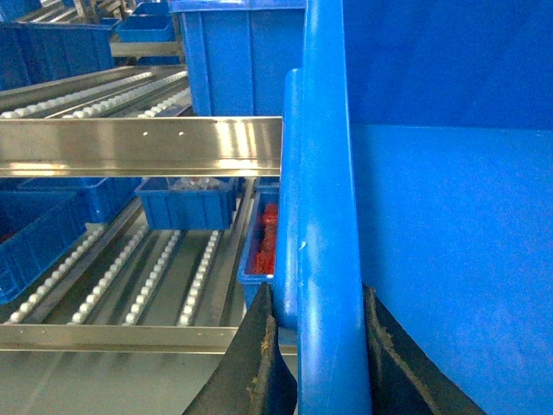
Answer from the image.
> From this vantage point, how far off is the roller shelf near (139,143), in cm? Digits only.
56.0
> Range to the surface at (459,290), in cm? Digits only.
25.0
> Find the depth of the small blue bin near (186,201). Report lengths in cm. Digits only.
117.3
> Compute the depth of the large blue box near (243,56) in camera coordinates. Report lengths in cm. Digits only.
53.1
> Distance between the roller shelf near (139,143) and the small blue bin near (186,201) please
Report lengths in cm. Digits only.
62.4
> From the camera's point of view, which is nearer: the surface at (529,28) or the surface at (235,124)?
surface at (529,28)
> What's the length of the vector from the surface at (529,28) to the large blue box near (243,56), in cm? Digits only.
40.5
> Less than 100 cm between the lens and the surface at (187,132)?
yes
